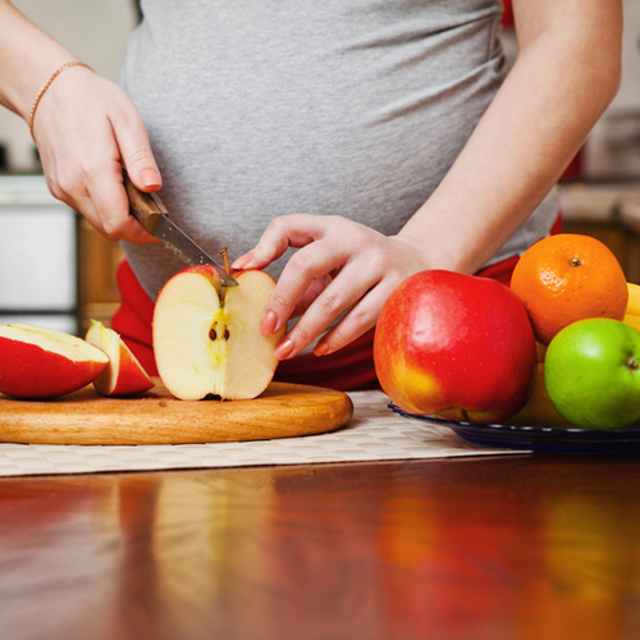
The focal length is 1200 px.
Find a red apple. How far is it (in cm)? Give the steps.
Pixel: (456, 347)
Edge pixels: (380, 314), (533, 383)
Size in the image = √((533 - 380)² + (383 - 314)²) = 168 px
Real size ≈ 9.0 cm
Distance = focal length · real size / size in the image = 1200 · 9.0 / 168 = 64.3 cm
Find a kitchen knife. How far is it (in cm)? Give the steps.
Pixel: (169, 229)
Edge pixels: (123, 178), (236, 286)
Size in the image = √((236 - 123)² + (286 - 178)²) = 156 px
Real size ≈ 10.2 cm
Distance = focal length · real size / size in the image = 1200 · 10.2 / 156 = 78.5 cm
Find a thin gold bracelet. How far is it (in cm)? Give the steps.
Pixel: (49, 85)
Edge pixels: (30, 131), (74, 60)
Size in the image = √((74 - 30)² + (131 - 60)²) = 84 px
Real size ≈ 5.8 cm
Distance = focal length · real size / size in the image = 1200 · 5.8 / 84 = 82.9 cm
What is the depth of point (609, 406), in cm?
62.8
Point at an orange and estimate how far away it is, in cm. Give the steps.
Pixel: (568, 283)
Edge pixels: (512, 289), (625, 277)
Size in the image = √((625 - 512)² + (289 - 277)²) = 114 px
Real size ≈ 6.4 cm
Distance = focal length · real size / size in the image = 1200 · 6.4 / 114 = 67.4 cm
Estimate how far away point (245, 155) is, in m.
0.872
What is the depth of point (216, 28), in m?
0.885
